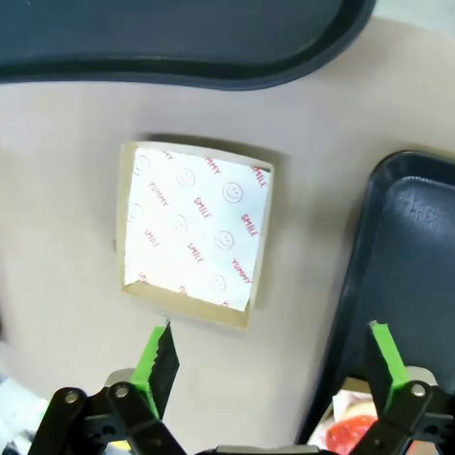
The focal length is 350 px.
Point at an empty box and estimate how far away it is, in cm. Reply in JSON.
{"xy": [196, 230], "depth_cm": 30.8}
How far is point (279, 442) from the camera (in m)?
0.37
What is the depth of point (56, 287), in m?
0.38
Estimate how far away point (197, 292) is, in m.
0.33
